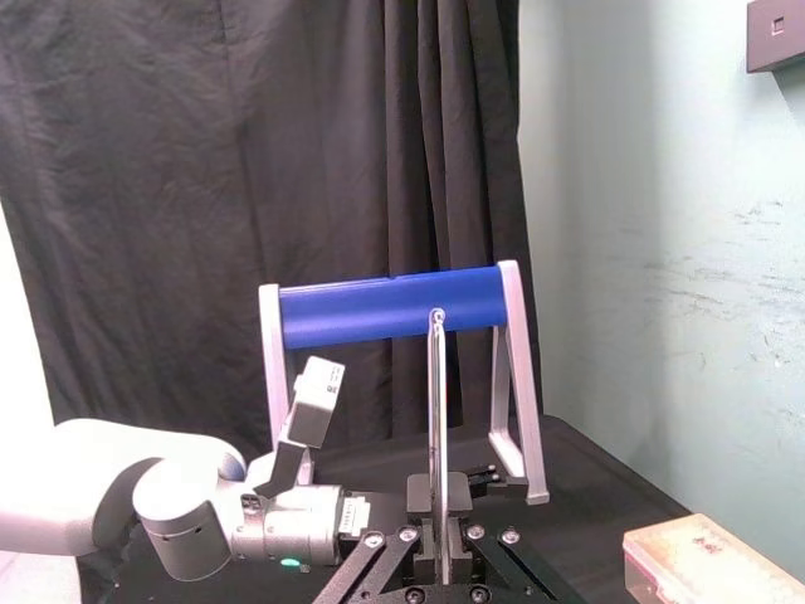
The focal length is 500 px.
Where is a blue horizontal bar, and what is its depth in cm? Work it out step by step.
Position in the image: (372, 308)
Edge pixels: (282, 319), (504, 294)
Size in pixels = sqrt((504 - 282)^2 + (319 - 294)^2) = 223 px
Actual size ≈ 25.6 cm
Distance = focal length * actual size / size in pixels = 500 * 25.6 / 223 = 57.4 cm
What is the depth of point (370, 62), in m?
1.099
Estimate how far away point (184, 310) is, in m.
1.304
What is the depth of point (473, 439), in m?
0.747
